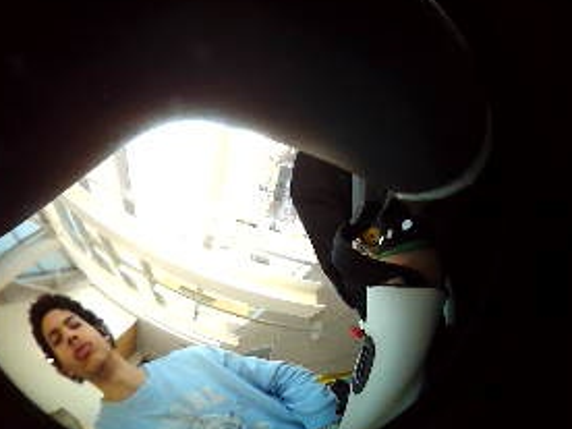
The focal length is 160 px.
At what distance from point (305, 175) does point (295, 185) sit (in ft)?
0.16

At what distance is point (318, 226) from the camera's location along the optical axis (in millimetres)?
540

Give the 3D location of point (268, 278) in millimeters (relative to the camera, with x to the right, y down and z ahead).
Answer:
(-135, 589, 1447)

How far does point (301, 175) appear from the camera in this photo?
54.6 cm

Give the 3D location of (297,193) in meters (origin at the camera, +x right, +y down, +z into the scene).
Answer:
(0.040, -0.070, 0.559)

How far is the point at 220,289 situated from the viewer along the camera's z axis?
1.23 metres

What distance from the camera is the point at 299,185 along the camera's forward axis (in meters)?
0.55

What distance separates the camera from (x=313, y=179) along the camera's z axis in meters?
0.54

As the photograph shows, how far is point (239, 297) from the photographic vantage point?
1.26 metres

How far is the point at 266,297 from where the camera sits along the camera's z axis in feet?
4.13

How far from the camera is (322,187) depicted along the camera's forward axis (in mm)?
534

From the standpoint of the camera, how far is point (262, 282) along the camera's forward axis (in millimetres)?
1416

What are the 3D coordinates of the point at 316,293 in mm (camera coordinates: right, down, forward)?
(327, 772, 1572)
